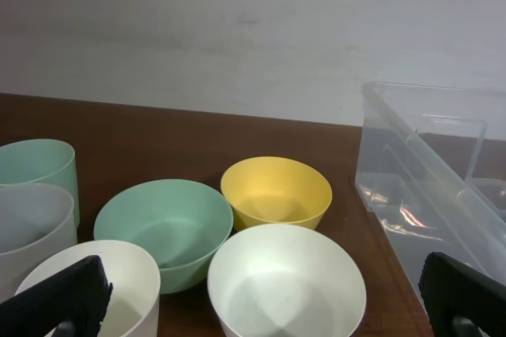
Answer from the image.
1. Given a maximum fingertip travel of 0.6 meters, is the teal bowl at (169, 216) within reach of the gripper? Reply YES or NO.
YES
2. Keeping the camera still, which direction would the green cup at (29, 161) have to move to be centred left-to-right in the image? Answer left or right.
right
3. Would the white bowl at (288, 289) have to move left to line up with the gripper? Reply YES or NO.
YES
